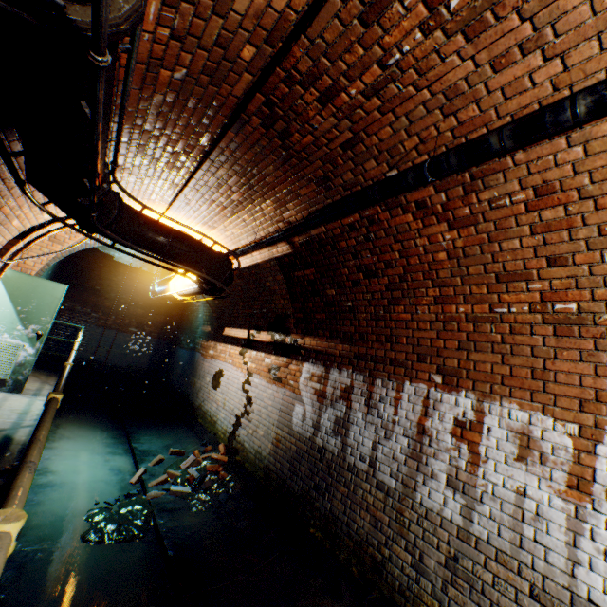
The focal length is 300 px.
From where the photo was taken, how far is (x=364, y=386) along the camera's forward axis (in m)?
4.00

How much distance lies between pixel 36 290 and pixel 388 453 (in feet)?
22.0

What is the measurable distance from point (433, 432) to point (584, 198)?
93.2 inches

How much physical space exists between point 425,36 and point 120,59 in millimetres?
2061

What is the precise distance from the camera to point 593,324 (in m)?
2.26

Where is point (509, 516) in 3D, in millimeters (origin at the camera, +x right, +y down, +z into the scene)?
(1667, 1721, 2453)

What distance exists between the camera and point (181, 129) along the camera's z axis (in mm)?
3168

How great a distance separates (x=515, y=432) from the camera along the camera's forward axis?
2578 millimetres

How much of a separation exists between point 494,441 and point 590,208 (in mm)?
1987

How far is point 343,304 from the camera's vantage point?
4430mm

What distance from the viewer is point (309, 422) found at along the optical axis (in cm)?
466

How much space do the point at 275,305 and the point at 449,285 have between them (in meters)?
3.59

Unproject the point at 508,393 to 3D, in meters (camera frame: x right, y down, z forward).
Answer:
(1.81, 0.79, 2.68)

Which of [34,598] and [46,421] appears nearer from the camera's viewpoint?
[46,421]

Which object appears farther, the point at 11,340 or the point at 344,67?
the point at 11,340

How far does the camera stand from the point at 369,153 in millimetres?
2859

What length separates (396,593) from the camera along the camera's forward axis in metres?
2.94

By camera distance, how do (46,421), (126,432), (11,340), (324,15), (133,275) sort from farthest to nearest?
(133,275)
(126,432)
(11,340)
(324,15)
(46,421)

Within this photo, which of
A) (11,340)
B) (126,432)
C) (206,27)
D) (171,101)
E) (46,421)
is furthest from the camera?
(126,432)

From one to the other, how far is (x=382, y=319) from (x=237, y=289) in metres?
4.30

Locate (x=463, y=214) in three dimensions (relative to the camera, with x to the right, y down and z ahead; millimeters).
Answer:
(1433, -795, 2721)

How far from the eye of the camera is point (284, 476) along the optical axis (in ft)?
15.6

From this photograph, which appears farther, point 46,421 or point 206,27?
point 206,27
